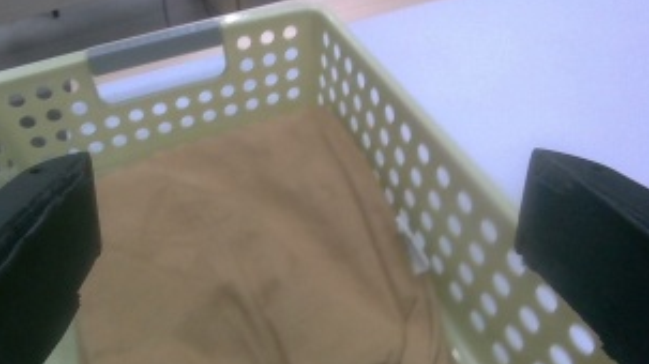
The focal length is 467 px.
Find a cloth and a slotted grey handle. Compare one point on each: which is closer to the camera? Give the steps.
Cloth: at (258, 249), depth ~ 22.8 cm
Slotted grey handle: at (155, 55), depth ~ 27.1 cm
Depths: 22.8 < 27.1
Closer: cloth
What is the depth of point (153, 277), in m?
0.225
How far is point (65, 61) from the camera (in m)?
0.260
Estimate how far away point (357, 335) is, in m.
0.188
